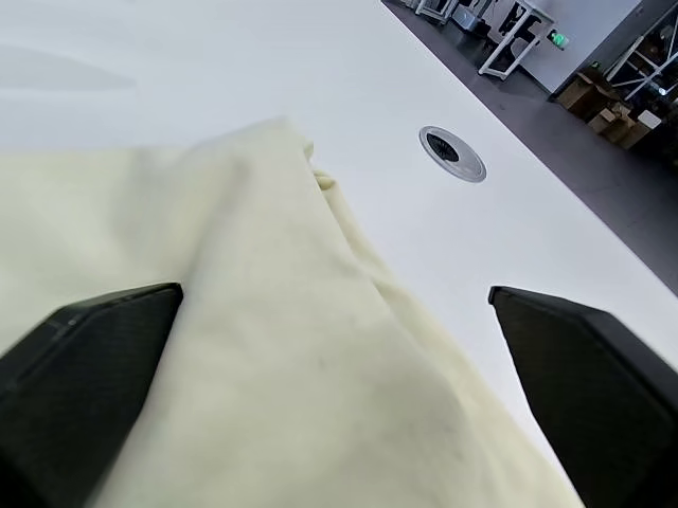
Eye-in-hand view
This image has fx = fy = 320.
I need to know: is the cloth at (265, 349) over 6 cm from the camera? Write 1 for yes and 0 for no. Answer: 1
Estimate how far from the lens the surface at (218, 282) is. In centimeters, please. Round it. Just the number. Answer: 10
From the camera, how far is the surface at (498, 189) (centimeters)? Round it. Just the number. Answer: 26
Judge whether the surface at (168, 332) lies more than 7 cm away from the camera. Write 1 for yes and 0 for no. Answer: 1
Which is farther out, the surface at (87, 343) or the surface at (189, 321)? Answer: surface at (189, 321)
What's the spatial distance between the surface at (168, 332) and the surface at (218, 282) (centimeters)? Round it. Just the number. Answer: 2
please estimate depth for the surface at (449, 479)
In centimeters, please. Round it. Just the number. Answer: 9
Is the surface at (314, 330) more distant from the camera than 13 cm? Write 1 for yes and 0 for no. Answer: 0
